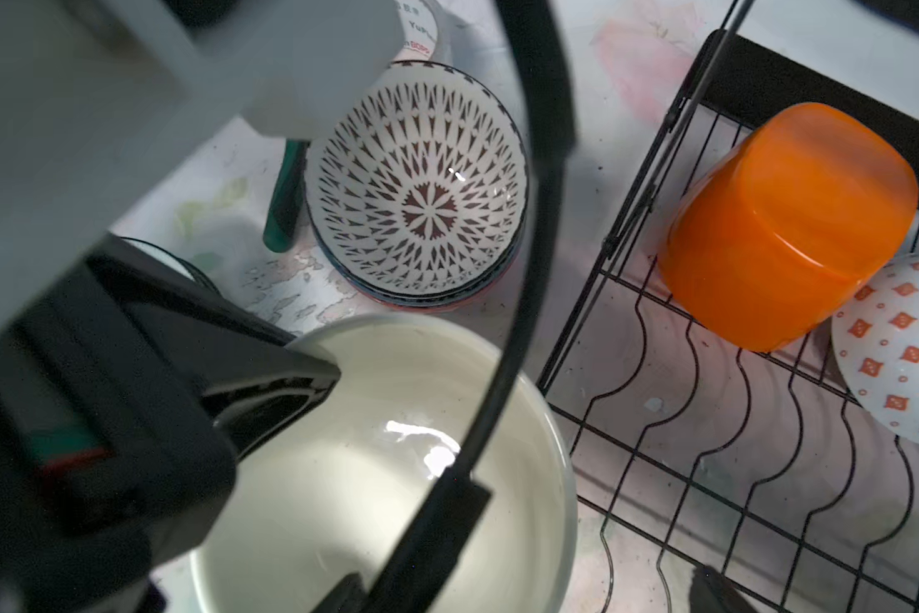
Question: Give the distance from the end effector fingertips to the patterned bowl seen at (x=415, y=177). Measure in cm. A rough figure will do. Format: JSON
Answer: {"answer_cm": 23}

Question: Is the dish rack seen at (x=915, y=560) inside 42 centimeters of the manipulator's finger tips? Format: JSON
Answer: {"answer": true}

